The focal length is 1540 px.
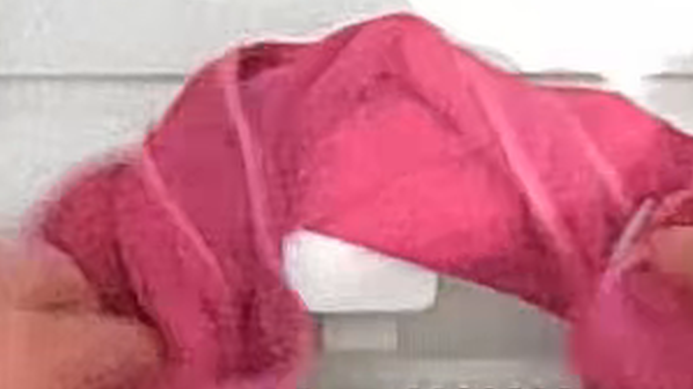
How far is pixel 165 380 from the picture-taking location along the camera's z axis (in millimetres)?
467

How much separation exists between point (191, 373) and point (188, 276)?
2.9 cm

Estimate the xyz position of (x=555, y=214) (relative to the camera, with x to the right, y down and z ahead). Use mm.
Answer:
(64, 6, 474)

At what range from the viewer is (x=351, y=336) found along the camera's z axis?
1.563ft

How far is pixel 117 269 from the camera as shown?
46.3cm

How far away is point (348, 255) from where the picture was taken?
47.7 cm

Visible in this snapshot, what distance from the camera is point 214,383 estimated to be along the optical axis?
18.49 inches

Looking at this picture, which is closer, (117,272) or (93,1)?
(117,272)

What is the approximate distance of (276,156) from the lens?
47.3 centimetres

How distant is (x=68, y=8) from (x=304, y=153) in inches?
3.88

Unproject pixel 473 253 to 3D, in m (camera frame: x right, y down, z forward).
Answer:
(0.039, 0.018, 0.478)

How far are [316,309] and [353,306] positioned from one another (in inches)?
0.45

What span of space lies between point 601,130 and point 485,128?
3.5 centimetres

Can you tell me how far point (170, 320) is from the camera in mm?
468

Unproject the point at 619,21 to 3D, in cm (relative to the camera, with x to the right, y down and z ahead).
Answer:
(9.0, -5.7, 50.7)

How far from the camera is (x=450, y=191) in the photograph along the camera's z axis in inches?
18.78

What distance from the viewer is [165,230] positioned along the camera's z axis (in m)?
0.467

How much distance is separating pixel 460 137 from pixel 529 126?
22mm

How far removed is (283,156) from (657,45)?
0.130m
